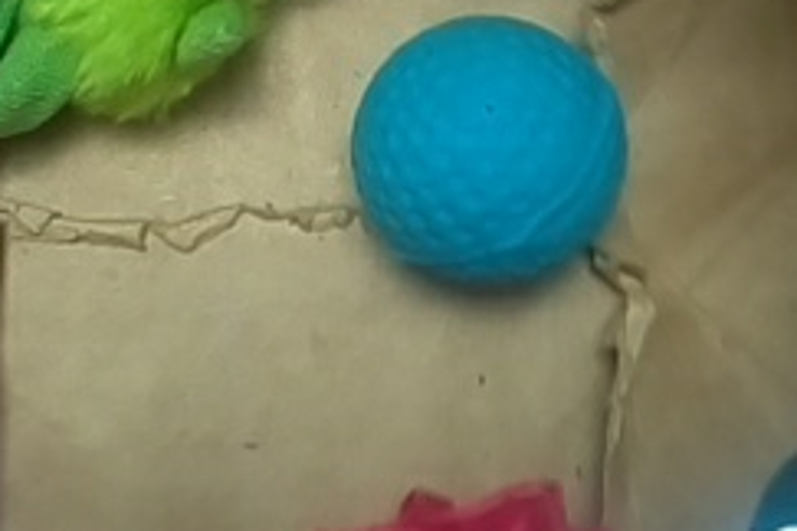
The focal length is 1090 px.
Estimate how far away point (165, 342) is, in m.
0.182
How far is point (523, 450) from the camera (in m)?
0.179
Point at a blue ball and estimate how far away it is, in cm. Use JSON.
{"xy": [493, 129], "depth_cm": 15.0}
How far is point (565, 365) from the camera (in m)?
0.181
